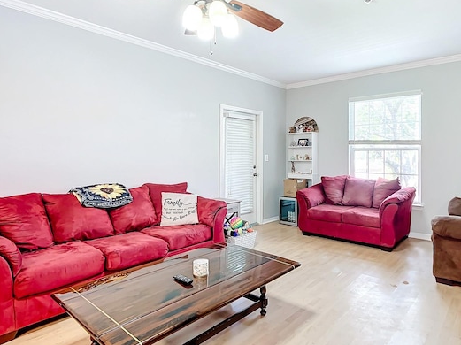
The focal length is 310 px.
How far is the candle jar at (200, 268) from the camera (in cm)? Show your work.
Edges: (200, 258), (200, 278)
True size ≈ 13.5 cm
Size in the image = 278 - 258 = 20 px
Distance from the camera = focal length * true size / size in the image = 310 * 13.5 / 20 = 209.2 cm
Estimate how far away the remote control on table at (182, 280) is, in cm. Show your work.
Edges: (173, 276), (192, 284)
True size ≈ 13.5 cm
Size in the image = sqrt((192 - 173)^2 + (284 - 276)^2) = 21 px
Distance from the camera = focal length * true size / size in the image = 310 * 13.5 / 21 = 199.3 cm
